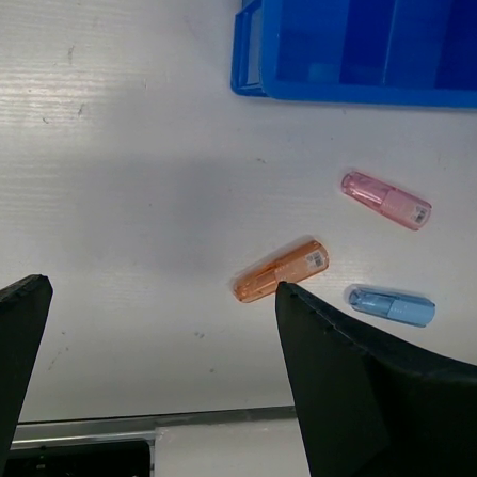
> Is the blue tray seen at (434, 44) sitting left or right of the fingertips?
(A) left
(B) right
(B) right
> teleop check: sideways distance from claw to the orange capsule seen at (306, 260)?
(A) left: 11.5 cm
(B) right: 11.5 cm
(B) right: 11.5 cm
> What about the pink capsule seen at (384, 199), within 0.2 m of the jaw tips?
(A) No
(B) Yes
(A) No
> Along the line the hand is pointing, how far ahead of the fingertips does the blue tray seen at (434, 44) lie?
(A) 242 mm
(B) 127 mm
(A) 242 mm
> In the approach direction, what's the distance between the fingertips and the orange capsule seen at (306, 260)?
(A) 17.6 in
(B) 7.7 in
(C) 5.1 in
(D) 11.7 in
(C) 5.1 in
